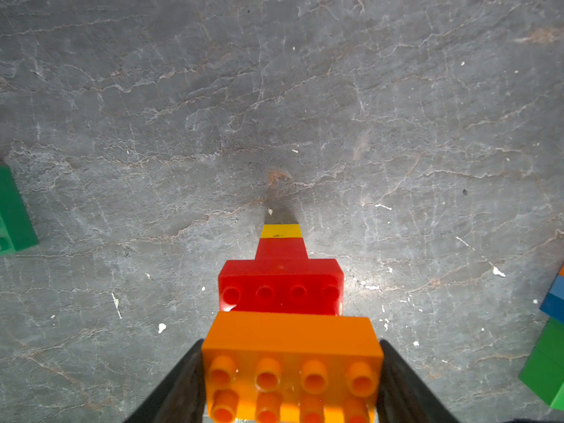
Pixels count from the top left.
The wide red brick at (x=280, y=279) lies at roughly 12.0 cm from the camera.
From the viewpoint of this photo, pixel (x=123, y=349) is 23.2 cm away.
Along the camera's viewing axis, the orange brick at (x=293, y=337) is 8.4 cm out.
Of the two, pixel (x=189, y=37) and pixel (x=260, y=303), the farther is pixel (x=189, y=37).
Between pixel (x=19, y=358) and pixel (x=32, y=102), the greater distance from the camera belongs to pixel (x=19, y=358).
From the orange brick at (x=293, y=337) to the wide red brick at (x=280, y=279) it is 3.8 cm.
